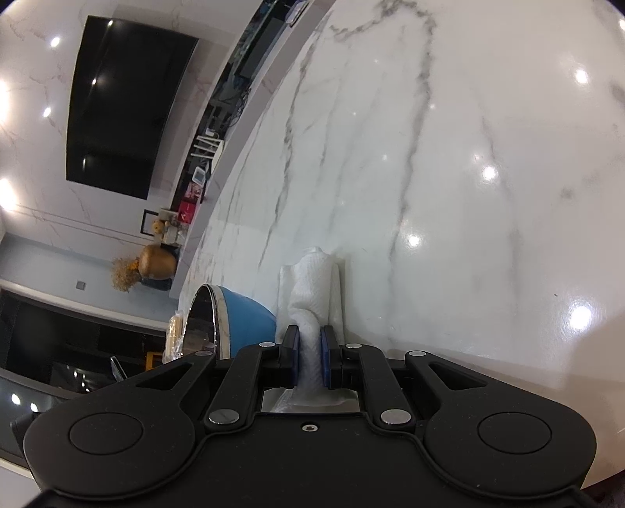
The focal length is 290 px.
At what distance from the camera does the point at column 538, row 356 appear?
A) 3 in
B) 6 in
A
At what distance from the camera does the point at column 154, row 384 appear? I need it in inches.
3 in
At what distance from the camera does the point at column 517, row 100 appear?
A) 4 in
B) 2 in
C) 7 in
A
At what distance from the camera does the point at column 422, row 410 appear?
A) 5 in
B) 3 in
B
